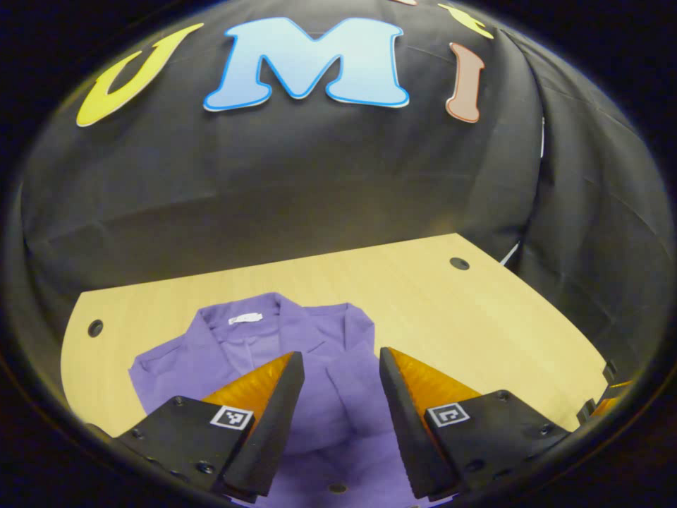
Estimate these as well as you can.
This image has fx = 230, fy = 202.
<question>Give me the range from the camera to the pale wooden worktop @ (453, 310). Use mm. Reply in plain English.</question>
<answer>Close to 376 millimeters.</answer>
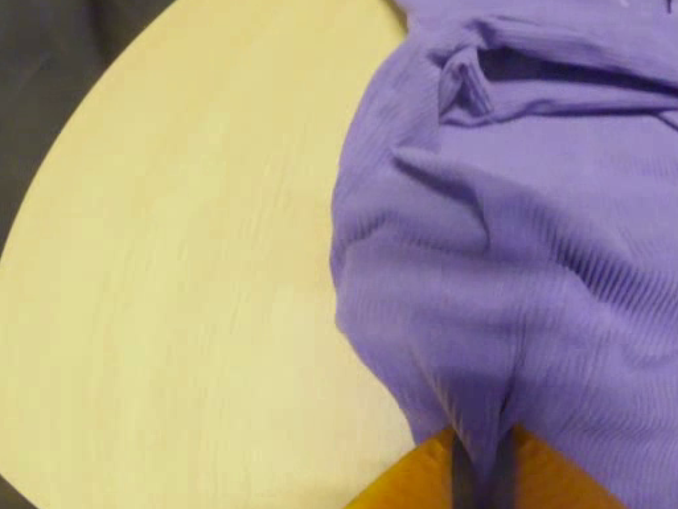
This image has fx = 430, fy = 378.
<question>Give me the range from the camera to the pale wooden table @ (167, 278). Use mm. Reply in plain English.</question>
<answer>Close to 227 millimeters.</answer>
